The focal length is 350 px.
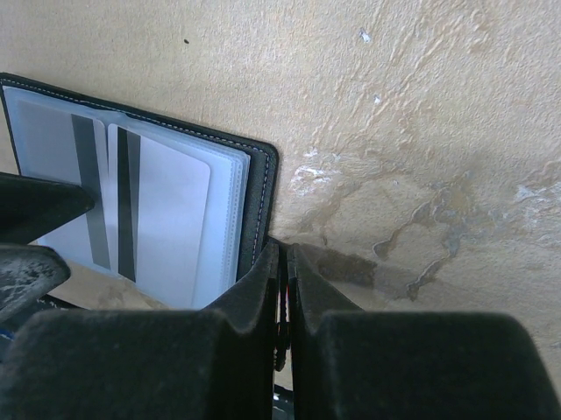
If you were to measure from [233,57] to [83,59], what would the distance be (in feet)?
0.263

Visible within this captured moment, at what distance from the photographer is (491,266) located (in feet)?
0.397

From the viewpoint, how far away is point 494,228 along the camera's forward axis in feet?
0.379

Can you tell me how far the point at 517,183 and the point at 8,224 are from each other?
208 mm

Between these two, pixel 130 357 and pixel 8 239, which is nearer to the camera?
pixel 130 357

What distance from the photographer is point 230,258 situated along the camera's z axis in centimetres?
15.6

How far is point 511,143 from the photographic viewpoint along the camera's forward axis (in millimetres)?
104

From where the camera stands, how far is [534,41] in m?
0.093

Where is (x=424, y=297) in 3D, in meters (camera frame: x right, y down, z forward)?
(0.055, 0.033, 0.137)

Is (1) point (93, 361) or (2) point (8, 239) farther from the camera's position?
(2) point (8, 239)

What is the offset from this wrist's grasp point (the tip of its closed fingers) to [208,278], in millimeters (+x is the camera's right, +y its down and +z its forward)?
(-36, 15, 16)

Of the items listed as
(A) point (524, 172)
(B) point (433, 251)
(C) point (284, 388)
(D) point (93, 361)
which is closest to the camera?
(D) point (93, 361)

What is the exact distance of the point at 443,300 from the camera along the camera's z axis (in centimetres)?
13.4

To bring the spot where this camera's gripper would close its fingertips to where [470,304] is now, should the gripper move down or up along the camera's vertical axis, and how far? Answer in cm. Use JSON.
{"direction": "down", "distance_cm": 1.8}

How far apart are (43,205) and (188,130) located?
81 millimetres

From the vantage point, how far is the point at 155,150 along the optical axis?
14.8cm

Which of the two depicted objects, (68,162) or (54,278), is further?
(68,162)

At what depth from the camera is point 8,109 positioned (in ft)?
0.575

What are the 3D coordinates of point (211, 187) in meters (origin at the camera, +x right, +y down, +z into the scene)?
(-0.031, -0.011, 0.144)

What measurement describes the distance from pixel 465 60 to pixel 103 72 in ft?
0.484

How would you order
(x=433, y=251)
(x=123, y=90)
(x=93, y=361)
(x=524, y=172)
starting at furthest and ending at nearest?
1. (x=123, y=90)
2. (x=433, y=251)
3. (x=524, y=172)
4. (x=93, y=361)

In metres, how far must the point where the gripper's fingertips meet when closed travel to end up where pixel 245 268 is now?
0.021

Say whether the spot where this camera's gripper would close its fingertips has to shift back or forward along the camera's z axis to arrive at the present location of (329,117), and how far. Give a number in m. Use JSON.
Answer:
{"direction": "back", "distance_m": 0.027}

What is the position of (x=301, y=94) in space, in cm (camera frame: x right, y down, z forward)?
(0.6, -4.3, 12.3)

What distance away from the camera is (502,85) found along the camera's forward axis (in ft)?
0.325

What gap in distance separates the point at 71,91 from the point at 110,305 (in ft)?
0.463
